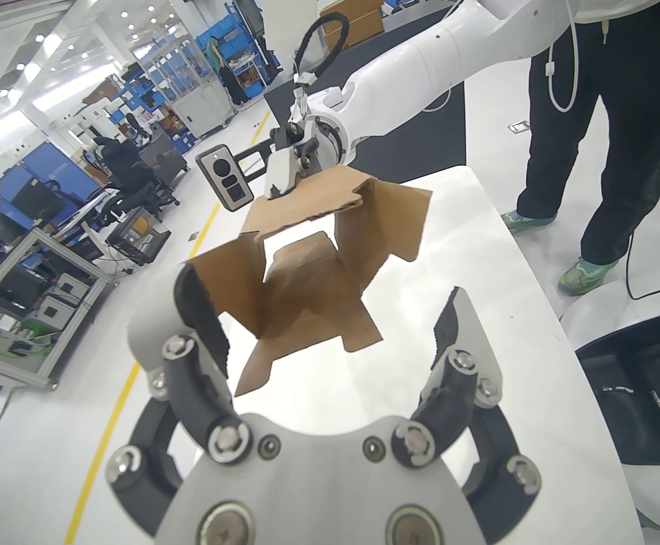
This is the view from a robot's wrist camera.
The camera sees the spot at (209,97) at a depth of 492 centimetres.
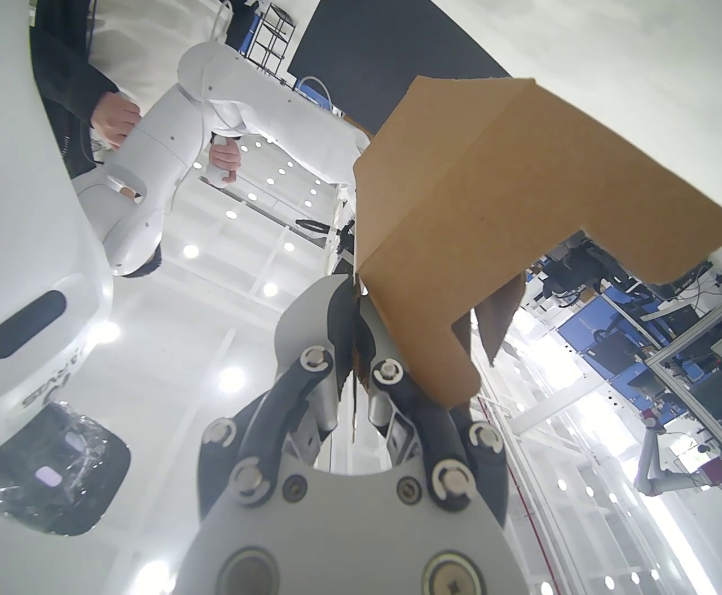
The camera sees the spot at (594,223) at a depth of 6 centimetres.
